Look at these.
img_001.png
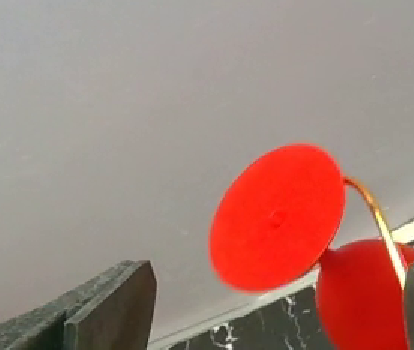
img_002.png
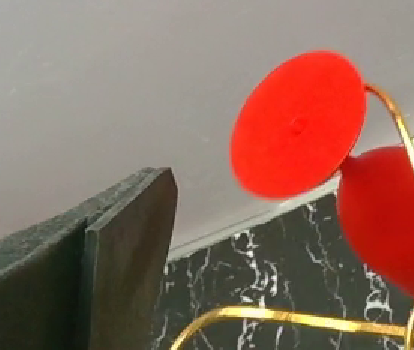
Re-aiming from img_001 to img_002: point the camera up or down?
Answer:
Down
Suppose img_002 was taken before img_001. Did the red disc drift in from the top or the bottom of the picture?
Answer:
The top
